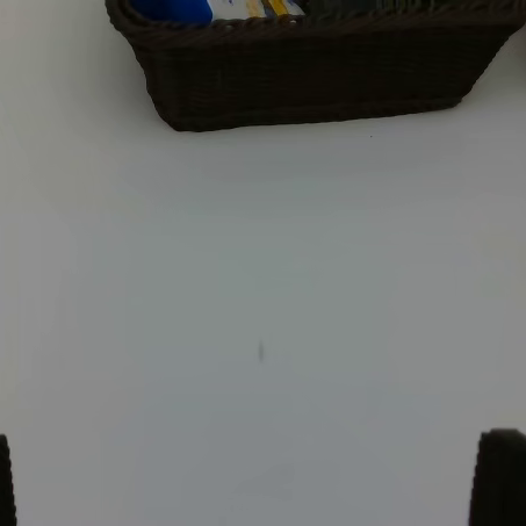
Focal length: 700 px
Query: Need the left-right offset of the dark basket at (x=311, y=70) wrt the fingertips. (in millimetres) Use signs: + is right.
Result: 58
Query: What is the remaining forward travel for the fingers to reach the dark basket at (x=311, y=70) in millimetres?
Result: 393
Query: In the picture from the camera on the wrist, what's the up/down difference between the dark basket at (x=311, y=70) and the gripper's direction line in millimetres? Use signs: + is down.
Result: -21
